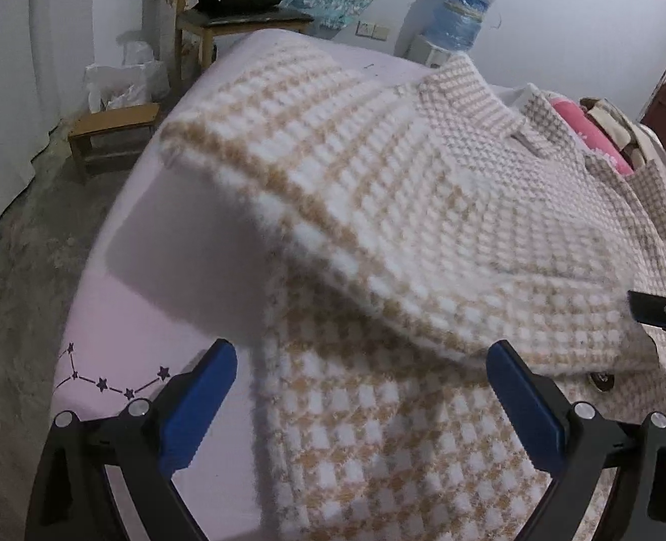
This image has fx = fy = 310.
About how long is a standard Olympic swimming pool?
50 metres
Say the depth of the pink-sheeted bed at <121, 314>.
Its depth is about 11.7 centimeters.
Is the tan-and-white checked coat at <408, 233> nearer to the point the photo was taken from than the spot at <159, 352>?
no
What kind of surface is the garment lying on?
It is lying on a bed covered with a pale pink sheet.
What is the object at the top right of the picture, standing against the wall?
It is a large, clear blue water bottle on top of a white water dispenser.
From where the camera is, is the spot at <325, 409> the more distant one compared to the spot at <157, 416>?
yes
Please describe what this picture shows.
Robot grippers with blue-padded fingers are positioned over a checked, fuzzy garment spread on a bed, with a small wooden stool, plastic bags and a water dispenser in the background.
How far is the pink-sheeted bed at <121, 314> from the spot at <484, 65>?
About 190.0 centimeters.
